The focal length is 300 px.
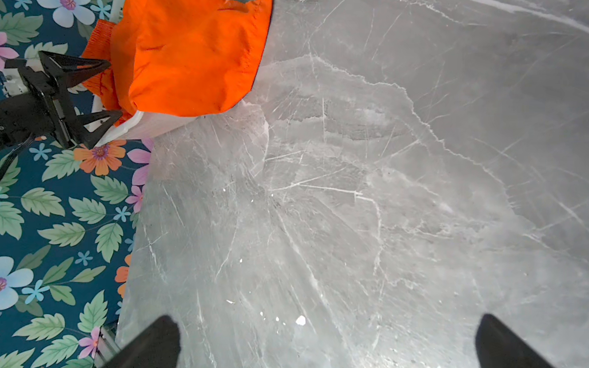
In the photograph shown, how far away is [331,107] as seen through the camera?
32.6cm

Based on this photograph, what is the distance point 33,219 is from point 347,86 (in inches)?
25.54

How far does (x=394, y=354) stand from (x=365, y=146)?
0.171 m

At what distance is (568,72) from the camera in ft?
0.593

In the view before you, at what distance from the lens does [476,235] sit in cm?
21.3

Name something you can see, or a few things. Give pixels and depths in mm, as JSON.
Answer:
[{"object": "orange shorts", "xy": [183, 54], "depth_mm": 419}]

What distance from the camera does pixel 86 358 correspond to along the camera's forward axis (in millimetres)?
700

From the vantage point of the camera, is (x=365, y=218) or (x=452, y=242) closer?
(x=452, y=242)

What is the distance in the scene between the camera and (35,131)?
438 mm

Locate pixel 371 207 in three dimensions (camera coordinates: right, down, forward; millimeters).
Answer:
(74, 20, 278)

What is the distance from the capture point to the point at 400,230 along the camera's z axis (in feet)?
0.839

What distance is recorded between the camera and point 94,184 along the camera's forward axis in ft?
2.230

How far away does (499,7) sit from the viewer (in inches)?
8.46

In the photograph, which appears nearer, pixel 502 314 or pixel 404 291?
pixel 502 314

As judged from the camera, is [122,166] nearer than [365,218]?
No

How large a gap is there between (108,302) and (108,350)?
90 millimetres

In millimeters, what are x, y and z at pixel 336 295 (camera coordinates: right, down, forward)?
(43, 100, 295)

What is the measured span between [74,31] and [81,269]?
45.8 centimetres
